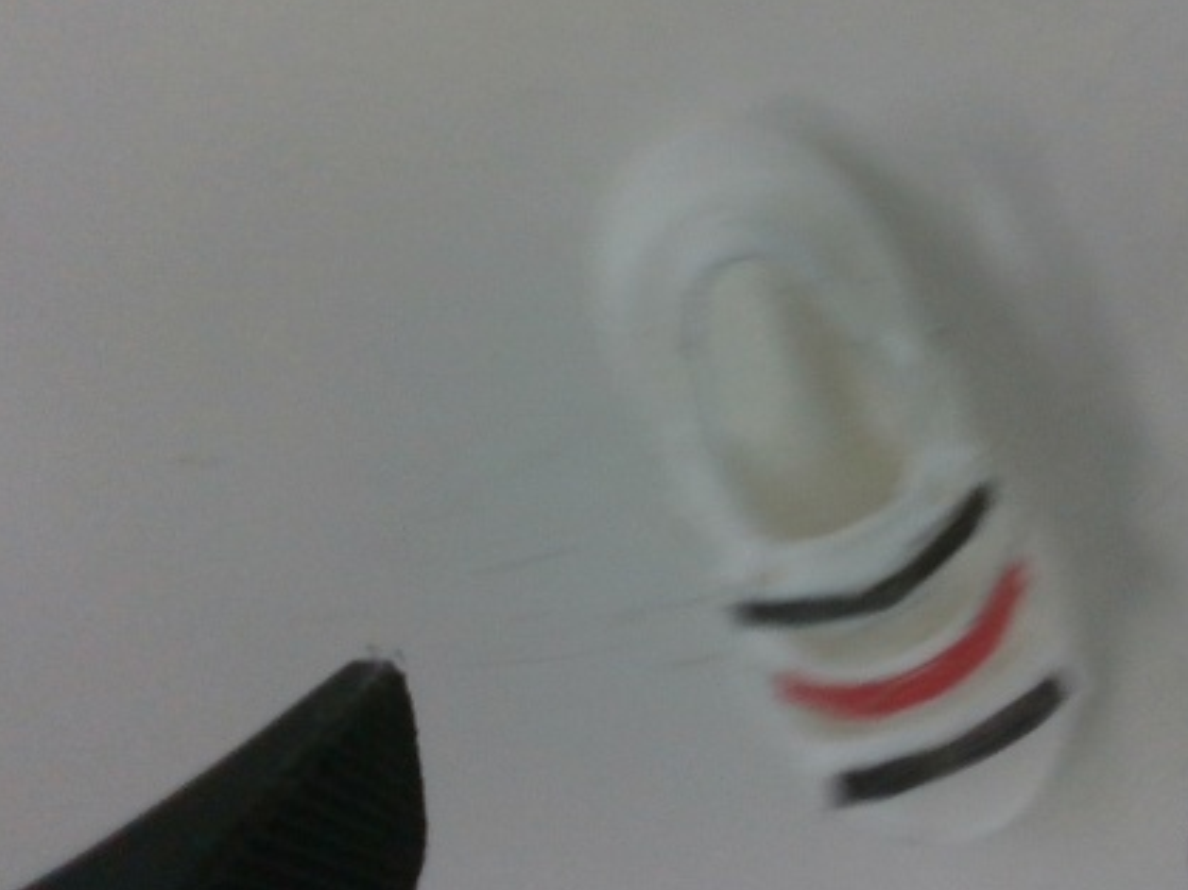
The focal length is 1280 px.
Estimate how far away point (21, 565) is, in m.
0.225
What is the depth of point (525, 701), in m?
0.237
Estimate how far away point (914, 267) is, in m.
0.214
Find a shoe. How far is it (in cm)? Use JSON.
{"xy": [917, 681], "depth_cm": 21.3}
